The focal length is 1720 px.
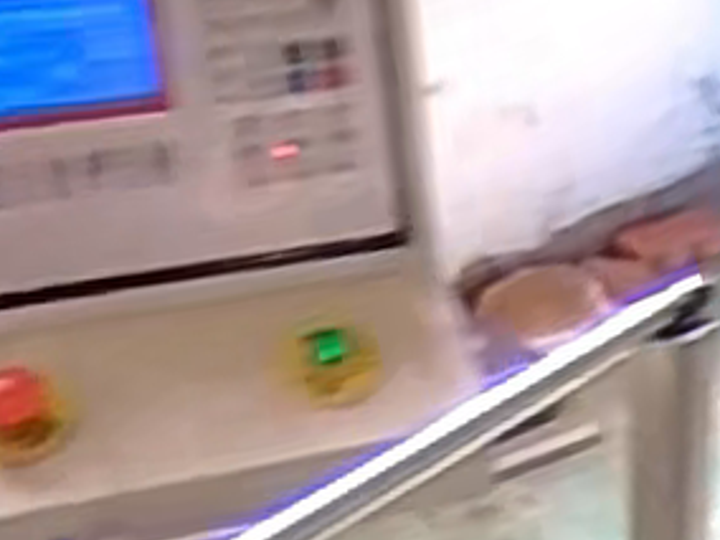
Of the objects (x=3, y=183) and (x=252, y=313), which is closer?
(x=3, y=183)

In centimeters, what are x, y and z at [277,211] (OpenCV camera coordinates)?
(-4.9, -3.5, 105.3)

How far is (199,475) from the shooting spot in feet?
3.232

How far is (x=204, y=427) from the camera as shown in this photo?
0.991 metres

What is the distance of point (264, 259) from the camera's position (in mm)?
1063

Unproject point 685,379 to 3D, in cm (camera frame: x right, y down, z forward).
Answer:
(18.9, 6.4, 99.4)

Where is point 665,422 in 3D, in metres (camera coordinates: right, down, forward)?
(0.180, 0.091, 1.011)

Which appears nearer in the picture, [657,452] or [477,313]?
[657,452]

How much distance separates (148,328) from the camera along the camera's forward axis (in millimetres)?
1051

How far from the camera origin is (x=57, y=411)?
1.006 metres

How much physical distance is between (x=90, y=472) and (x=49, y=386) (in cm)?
5.4

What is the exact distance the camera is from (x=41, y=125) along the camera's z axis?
980mm

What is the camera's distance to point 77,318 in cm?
103.6

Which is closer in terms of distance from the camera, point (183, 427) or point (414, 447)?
point (414, 447)

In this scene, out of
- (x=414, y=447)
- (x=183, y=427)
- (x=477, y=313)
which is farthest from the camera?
(x=477, y=313)

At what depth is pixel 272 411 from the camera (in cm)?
99.9

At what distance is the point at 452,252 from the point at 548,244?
0.203m

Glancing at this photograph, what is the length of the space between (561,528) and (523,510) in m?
0.123

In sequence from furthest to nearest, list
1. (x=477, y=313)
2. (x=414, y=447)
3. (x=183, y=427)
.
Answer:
(x=477, y=313) → (x=183, y=427) → (x=414, y=447)

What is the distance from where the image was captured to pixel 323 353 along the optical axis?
1.017 m

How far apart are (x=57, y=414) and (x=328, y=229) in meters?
0.193

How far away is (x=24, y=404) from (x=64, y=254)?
0.094 m

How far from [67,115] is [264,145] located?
119mm
